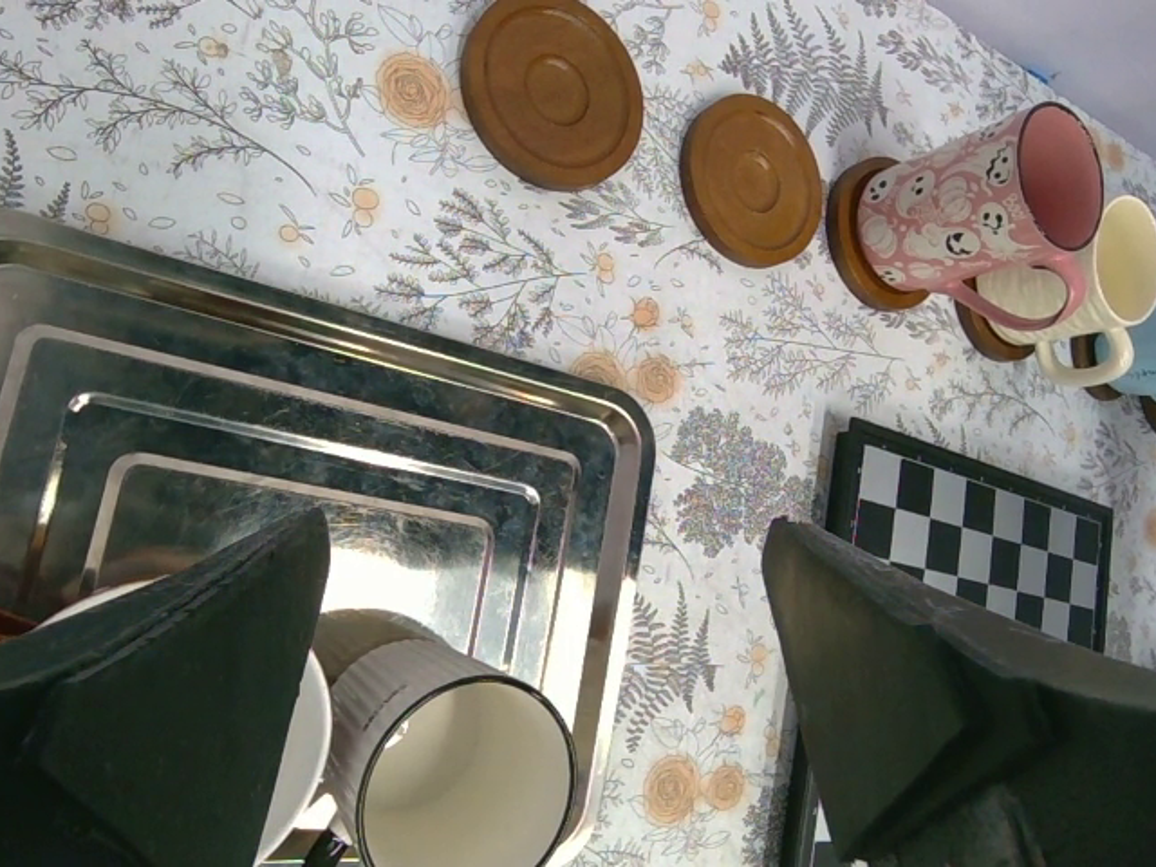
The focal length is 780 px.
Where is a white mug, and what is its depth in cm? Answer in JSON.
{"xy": [1120, 261], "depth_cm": 55.8}
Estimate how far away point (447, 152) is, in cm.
40.4
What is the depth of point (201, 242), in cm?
34.7
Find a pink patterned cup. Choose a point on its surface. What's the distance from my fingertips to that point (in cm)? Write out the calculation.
Where the fingertips would meet: pixel (546, 540), depth ≈ 14.9 cm
Pink patterned cup: pixel (987, 206), depth ≈ 44.6 cm
Ahead = object depth - fingertip depth = 44.6 - 14.9 = 29.7 cm
Right of the fingertips ≈ 25.1 cm
Down from the fingertips ≈ -15.5 cm
Distance = √(ahead² + right² + down²) = √(29.7² + 25.1² + (-15.5)²) = 41.9 cm
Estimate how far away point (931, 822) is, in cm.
8.6
